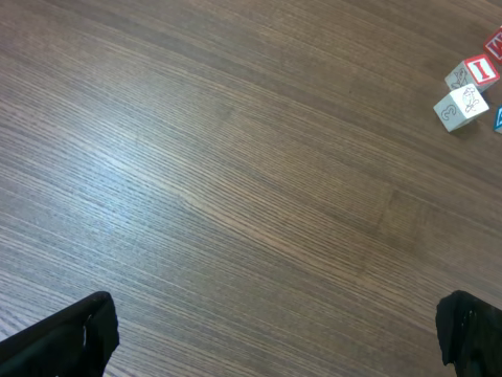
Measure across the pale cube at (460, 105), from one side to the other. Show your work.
Real size ≈ 3.2 cm
Opposite edges: (451, 92), (470, 121)
Size in the image = sqrt((470 - 451)^2 + (121 - 92)^2) = 35 px
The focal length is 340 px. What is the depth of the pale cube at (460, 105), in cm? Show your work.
Depth = focal length * real size / size in the image = 340 * 3.2 / 35 = 31.1 cm
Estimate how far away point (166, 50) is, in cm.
31.2
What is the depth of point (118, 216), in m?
0.263
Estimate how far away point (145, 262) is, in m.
0.256
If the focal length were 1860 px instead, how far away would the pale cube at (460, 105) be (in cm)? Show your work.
Depth = focal length * real size / size in the image = 1860 * 3.2 / 35 = 170.1 cm
